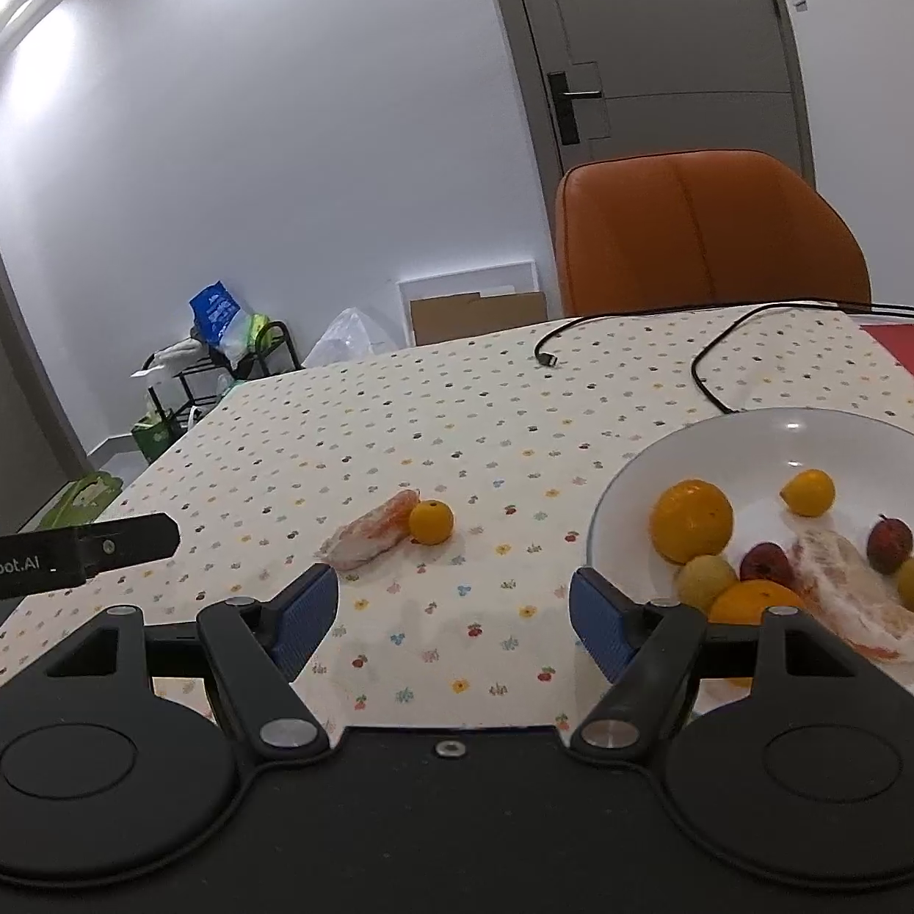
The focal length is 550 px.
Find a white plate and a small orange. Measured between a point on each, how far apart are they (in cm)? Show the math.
White plate: pixel (891, 445), depth: about 22.1 cm
Small orange: pixel (432, 522), depth: about 29.7 cm
Gap in the image plane: about 24.6 cm
Depth gap = 29.7 - 22.1 = 7.6 cm
Distance = sqrt(gap in the image plane^2 + depth gap^2) = sqrt(24.6^2 + 7.6^2) = 25.7 cm
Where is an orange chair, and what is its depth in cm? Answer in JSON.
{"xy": [708, 232], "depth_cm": 63.1}
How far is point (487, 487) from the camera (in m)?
0.338
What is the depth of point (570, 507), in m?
0.300
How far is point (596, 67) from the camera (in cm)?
128.2
